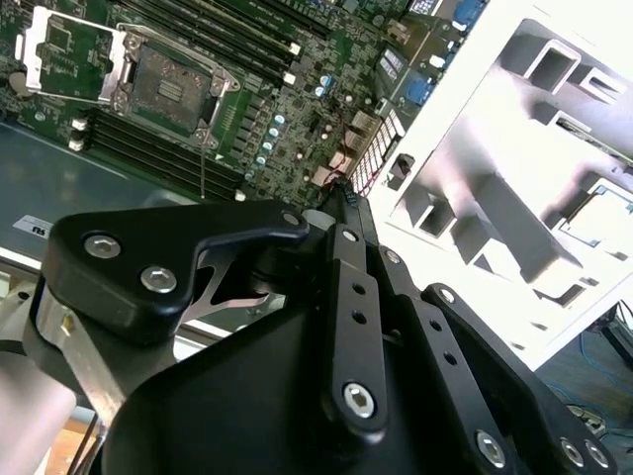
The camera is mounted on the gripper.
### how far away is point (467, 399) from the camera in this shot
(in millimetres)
Around 76 mm

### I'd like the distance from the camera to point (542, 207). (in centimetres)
Around 38.6 cm

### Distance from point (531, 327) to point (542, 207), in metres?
Around 0.175 m

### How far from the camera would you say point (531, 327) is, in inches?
Around 18.9 in

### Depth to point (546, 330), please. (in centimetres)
Around 48.2 cm

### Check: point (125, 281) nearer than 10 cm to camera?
Yes

